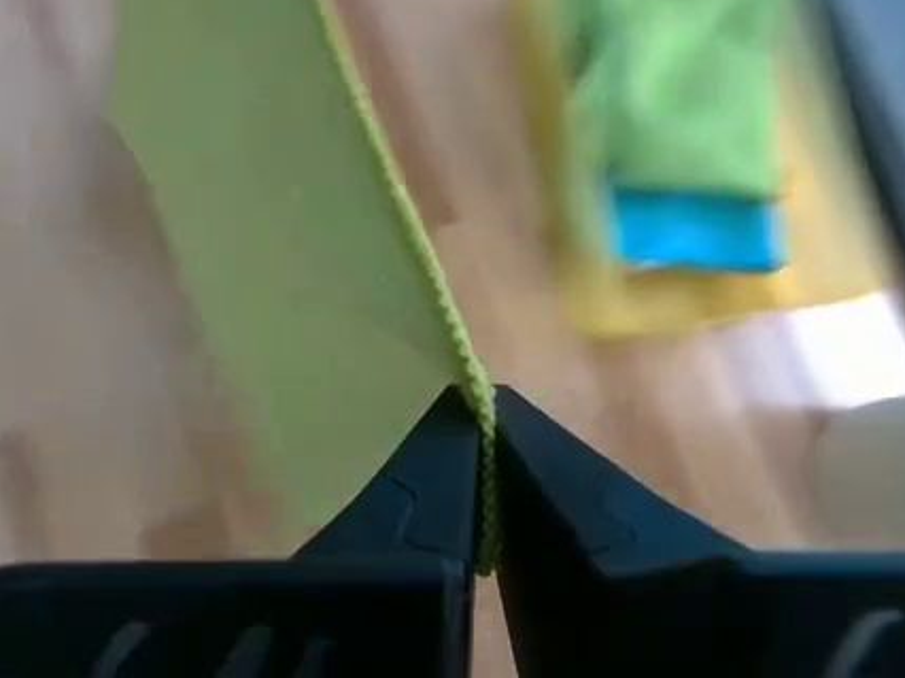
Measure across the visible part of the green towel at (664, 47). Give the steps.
Physical size ≈ 12.9 cm
Endpoints: (564, 41), (770, 55)
Size in pixels = √((770 − 564)² + (55 − 41)²) = 206 px
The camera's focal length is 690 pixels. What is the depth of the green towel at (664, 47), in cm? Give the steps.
Depth = focal length × physical size ÷ size in pixels = 690 × 12.9 ÷ 206 = 43.2 cm
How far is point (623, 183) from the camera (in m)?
0.395
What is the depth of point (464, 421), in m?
0.090
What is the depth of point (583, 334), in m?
0.414
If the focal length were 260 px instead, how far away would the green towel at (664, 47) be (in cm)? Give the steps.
Depth = focal length × physical size ÷ size in pixels = 260 × 12.9 ÷ 206 = 16.3 cm
